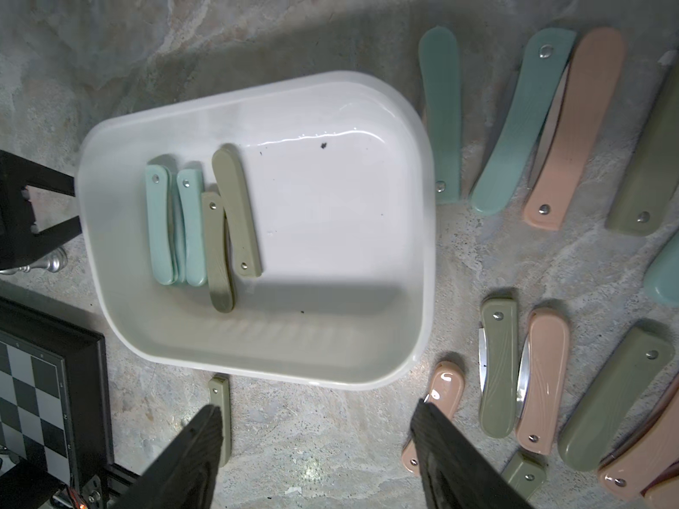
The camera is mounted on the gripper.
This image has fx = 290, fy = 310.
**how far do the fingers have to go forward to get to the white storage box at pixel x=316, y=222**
~0.146 meters.

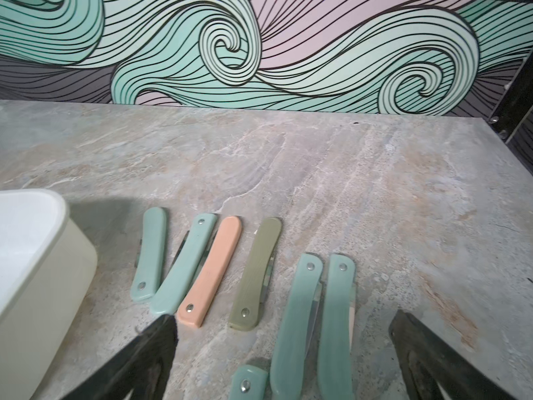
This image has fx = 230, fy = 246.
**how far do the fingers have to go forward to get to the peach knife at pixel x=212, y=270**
~0.083 meters.

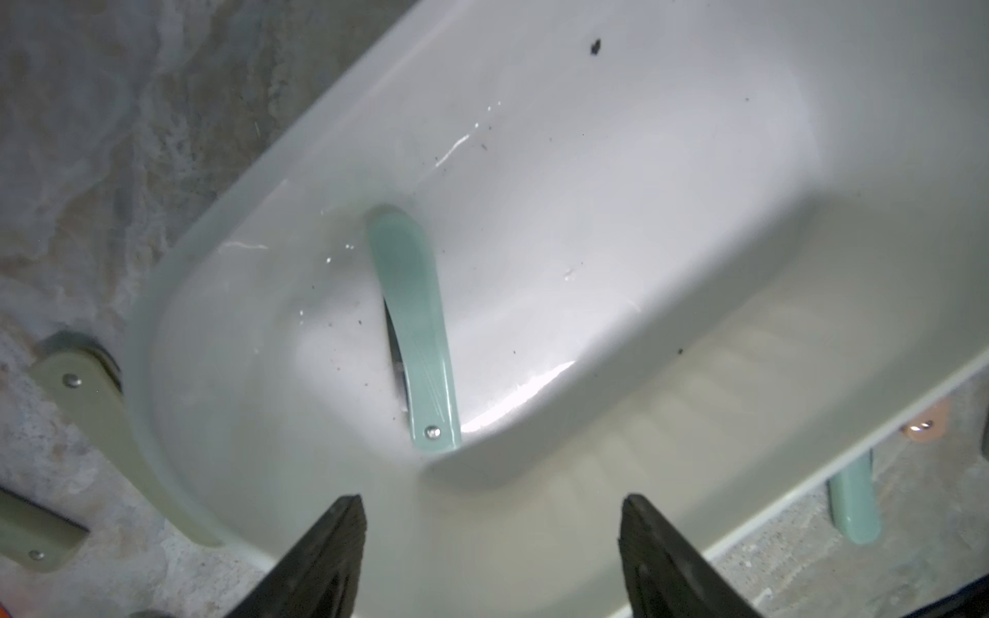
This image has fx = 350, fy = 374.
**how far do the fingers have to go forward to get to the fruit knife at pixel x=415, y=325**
~0.051 meters.

